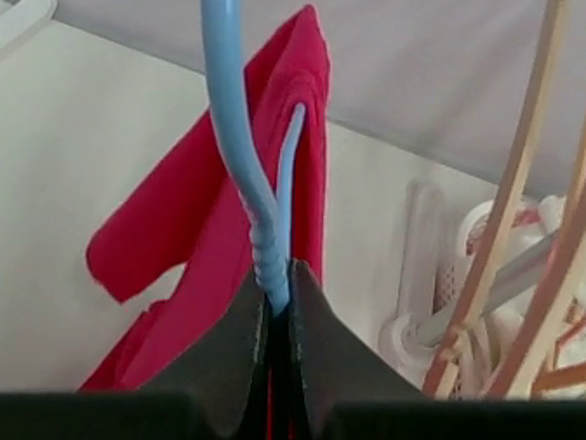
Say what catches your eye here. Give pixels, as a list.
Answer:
- blue hanger (230, 66)
- shirt (230, 206)

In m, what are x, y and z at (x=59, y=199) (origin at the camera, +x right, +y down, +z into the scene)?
(-0.216, -0.020, 0.626)

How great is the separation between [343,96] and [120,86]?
24.1 centimetres

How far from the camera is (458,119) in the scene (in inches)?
29.69

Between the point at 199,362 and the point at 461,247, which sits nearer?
the point at 199,362

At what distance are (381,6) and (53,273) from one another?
0.388 metres

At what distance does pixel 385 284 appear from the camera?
2.303ft

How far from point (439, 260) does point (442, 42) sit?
0.740 feet

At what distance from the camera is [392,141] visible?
801 millimetres

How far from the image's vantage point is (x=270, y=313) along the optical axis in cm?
11.6

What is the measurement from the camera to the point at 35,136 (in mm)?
647

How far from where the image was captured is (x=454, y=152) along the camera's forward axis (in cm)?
80.2

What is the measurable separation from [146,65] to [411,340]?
1.305ft

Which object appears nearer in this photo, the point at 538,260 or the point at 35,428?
the point at 35,428

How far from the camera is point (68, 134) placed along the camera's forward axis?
2.160 feet

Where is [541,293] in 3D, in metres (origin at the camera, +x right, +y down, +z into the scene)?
(0.111, 0.033, 0.306)

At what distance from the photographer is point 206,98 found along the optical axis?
2.402 feet

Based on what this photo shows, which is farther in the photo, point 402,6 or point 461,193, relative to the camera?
point 461,193
